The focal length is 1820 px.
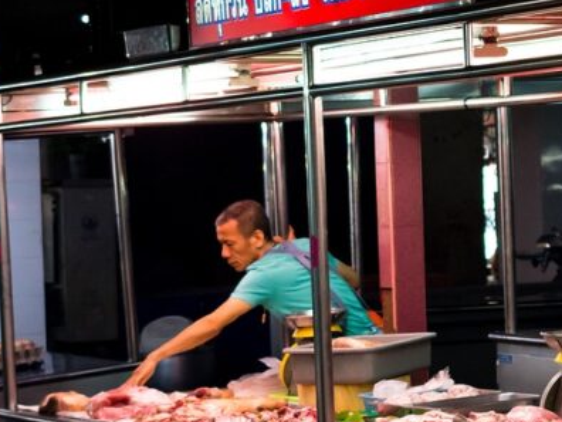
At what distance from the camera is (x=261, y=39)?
6.64m

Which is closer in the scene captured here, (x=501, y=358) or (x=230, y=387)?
(x=230, y=387)

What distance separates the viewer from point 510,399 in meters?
7.09

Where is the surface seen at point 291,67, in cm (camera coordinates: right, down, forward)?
(4, -51, 660)

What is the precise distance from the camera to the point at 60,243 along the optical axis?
16.0 metres

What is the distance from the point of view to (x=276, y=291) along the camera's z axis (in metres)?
8.43

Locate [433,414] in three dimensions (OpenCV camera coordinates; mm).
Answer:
(562, 751, 6700)

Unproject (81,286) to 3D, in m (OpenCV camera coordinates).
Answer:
(-1.74, 0.66, 16.14)

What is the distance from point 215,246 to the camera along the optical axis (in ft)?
58.9

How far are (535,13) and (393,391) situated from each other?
268 centimetres

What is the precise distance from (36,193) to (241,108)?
7294mm

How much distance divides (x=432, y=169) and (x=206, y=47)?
10.7 m

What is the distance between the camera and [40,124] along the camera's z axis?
801 cm

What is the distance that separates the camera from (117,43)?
8.94 m

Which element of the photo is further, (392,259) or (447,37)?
(392,259)

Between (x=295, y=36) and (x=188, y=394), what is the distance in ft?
8.16

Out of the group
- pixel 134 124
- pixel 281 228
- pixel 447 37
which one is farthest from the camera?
pixel 281 228

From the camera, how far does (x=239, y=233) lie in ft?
28.4

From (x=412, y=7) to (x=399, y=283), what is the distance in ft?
13.9

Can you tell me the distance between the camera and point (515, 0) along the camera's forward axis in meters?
5.16

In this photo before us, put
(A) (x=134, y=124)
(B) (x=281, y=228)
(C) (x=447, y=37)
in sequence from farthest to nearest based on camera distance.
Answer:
(B) (x=281, y=228) → (A) (x=134, y=124) → (C) (x=447, y=37)

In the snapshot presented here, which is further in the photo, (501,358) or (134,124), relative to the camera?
(501,358)

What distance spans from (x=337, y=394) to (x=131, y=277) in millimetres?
2714
